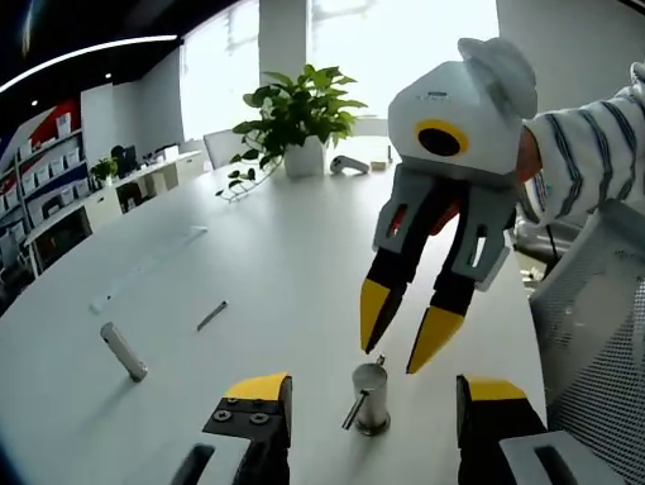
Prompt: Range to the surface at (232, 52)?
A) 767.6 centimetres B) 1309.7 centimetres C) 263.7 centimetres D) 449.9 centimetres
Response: C)

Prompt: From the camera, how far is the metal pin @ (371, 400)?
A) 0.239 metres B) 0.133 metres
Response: B)

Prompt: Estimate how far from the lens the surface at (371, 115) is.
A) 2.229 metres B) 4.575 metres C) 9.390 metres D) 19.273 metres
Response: A)

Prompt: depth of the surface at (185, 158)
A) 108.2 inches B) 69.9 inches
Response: A)

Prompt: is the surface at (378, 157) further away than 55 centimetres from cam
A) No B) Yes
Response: B)

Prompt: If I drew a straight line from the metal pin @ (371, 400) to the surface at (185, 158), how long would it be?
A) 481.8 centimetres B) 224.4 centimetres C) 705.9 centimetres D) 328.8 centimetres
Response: D)

